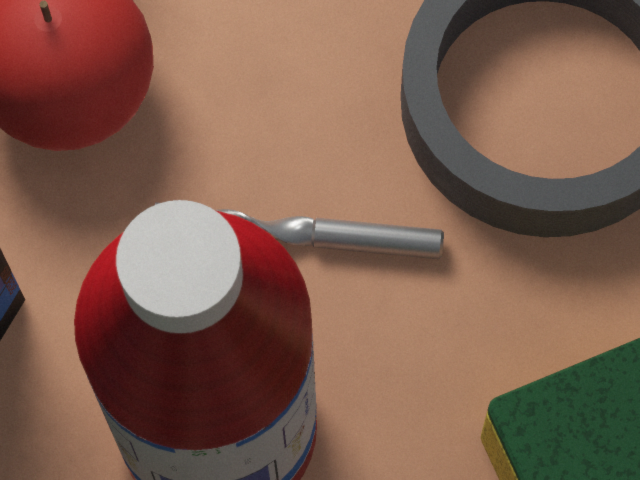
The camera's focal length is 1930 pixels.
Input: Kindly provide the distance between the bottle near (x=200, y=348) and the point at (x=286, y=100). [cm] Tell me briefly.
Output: I get 18.9cm.
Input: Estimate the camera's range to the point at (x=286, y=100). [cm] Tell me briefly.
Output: 65.7cm from the camera.
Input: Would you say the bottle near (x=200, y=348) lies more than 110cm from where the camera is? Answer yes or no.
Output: no
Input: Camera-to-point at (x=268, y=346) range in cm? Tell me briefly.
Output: The depth is 49.7cm.
